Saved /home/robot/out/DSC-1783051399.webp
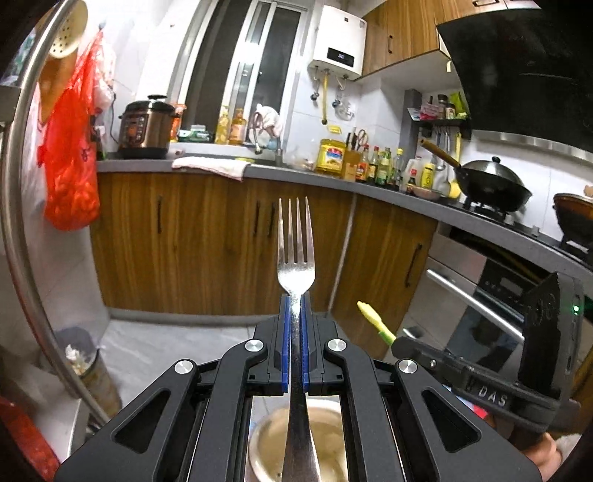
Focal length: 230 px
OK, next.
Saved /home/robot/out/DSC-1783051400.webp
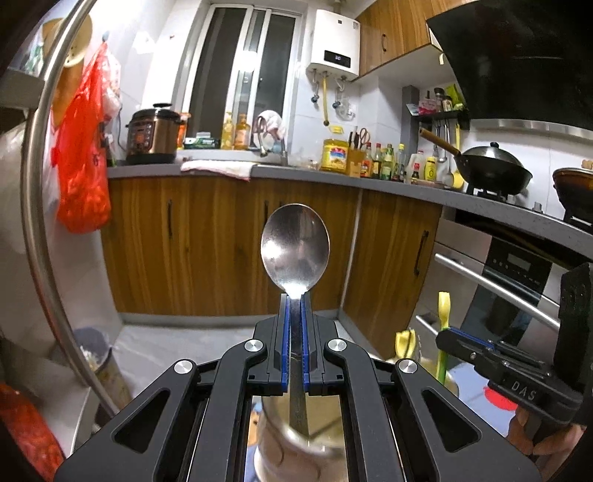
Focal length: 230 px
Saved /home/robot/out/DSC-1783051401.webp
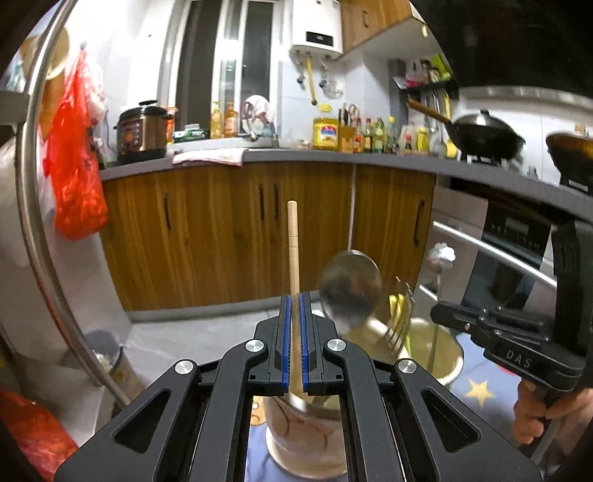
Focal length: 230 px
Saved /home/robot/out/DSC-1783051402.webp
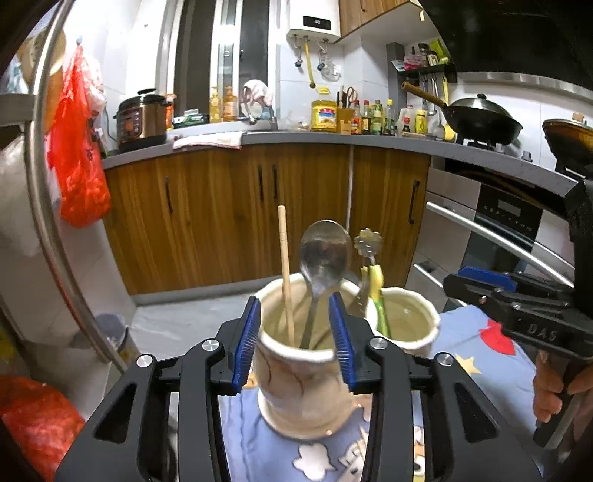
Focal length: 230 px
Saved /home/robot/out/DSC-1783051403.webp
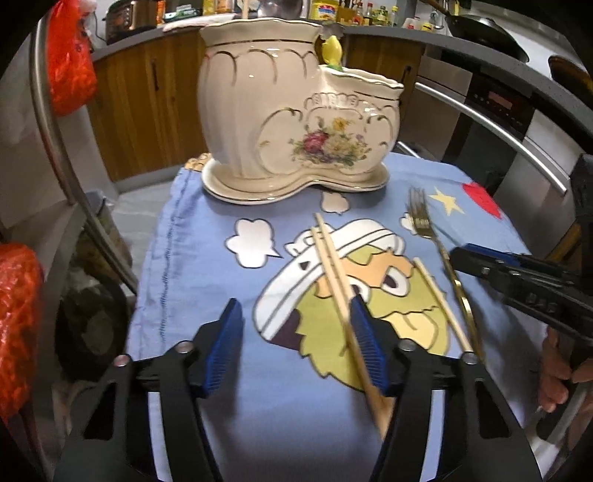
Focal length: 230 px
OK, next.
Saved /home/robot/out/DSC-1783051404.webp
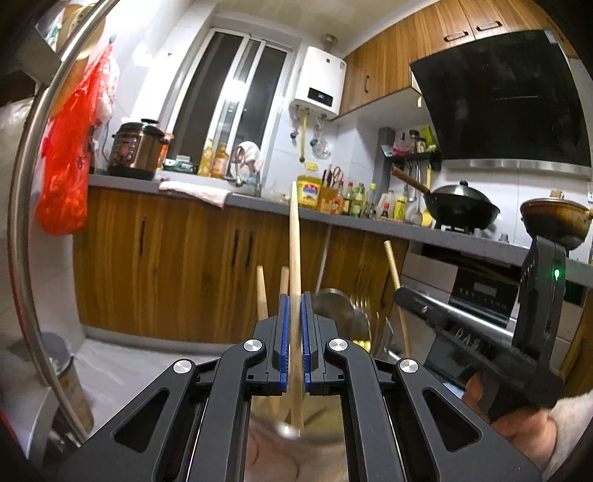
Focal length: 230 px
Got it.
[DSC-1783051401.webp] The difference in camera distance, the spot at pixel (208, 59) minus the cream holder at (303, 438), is 1032 mm.
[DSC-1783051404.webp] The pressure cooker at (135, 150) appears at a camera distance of 749 mm.
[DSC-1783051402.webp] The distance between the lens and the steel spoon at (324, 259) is 159 mm.
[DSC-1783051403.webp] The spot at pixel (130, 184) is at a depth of 940 mm.
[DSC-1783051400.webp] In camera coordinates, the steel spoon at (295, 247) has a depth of 135 mm.
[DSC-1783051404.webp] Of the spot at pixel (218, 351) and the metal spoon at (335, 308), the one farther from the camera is the spot at pixel (218, 351).
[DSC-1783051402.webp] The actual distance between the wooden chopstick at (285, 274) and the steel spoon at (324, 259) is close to 32 mm.
